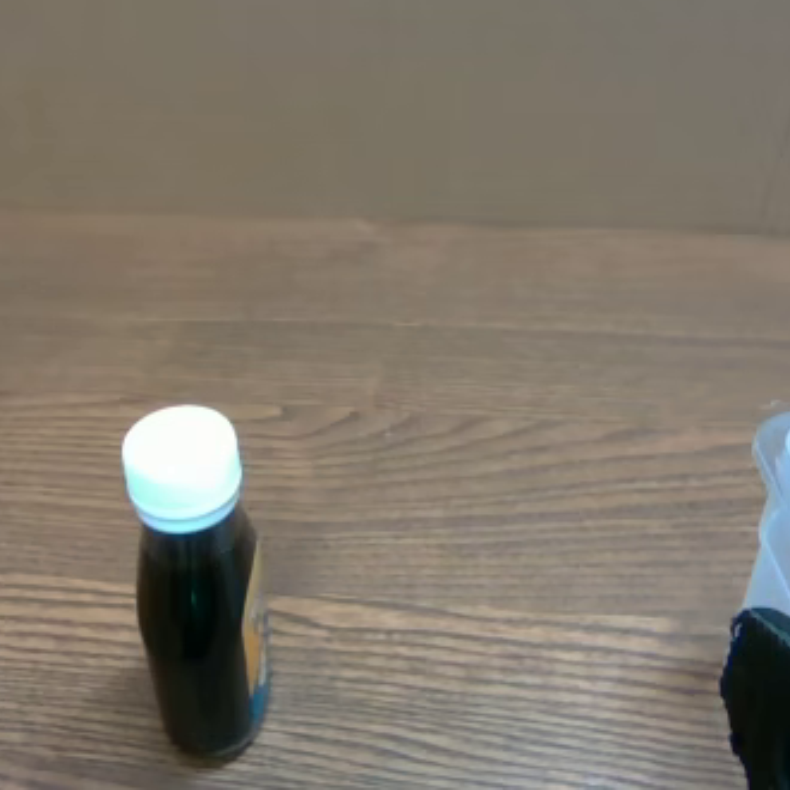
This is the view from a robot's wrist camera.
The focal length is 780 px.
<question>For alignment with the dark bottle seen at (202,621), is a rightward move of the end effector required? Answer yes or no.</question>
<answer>no</answer>
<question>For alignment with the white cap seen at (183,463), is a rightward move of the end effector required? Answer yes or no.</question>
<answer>no</answer>
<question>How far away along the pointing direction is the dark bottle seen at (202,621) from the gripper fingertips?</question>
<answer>~8.5 cm</answer>
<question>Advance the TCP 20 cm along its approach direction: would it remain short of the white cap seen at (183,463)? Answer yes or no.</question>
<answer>no</answer>
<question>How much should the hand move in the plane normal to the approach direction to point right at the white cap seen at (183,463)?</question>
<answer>left by 4.2 cm / down by 3.8 cm</answer>
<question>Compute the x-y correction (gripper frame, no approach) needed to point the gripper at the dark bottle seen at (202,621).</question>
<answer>left by 4.0 cm / down by 8.2 cm</answer>
